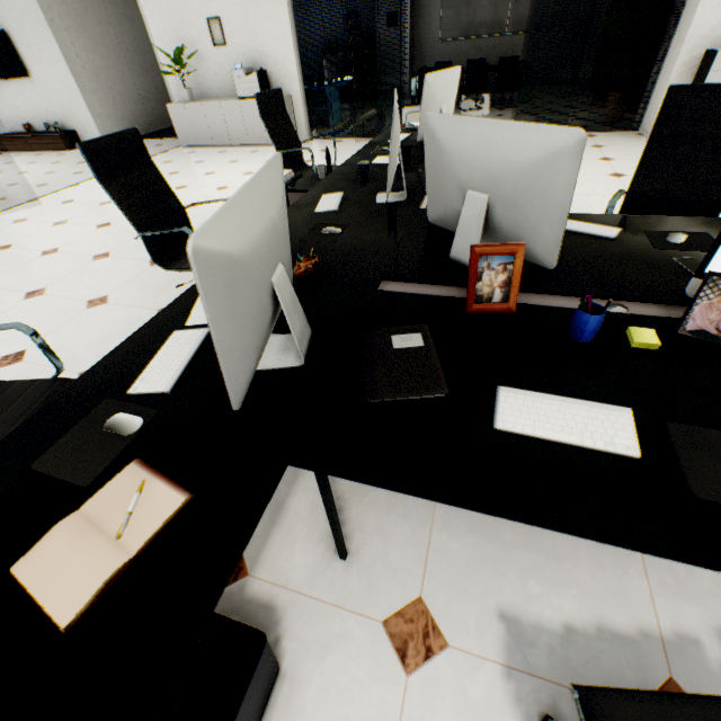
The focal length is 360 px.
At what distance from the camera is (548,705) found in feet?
3.45

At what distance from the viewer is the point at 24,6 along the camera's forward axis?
291 inches

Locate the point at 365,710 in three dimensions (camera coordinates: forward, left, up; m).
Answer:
(1.07, -0.02, -1.04)

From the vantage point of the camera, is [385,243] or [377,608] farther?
[385,243]

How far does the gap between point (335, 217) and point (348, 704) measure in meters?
2.08

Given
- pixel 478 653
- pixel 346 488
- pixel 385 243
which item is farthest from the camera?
pixel 385 243

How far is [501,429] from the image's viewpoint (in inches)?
34.7

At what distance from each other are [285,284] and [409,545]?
1.09 metres

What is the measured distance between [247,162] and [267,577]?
6930 mm

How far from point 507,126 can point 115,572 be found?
5.08 feet

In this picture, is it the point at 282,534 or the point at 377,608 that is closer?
the point at 377,608

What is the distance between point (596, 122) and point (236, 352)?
882 cm

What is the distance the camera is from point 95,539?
2.43ft

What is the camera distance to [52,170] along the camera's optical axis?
23.8ft

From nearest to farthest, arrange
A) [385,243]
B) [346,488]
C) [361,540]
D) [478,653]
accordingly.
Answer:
[478,653] → [361,540] → [346,488] → [385,243]

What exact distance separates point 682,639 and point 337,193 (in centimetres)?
257

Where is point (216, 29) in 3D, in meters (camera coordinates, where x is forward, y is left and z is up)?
(6.75, 2.69, 6.19)

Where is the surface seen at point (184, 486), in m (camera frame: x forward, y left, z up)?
(0.84, 0.41, -0.29)

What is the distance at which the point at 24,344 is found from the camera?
2668mm

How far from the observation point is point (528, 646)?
1.16 meters

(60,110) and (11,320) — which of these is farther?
(60,110)

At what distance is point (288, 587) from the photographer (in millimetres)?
1333

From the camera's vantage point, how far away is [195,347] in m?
1.20
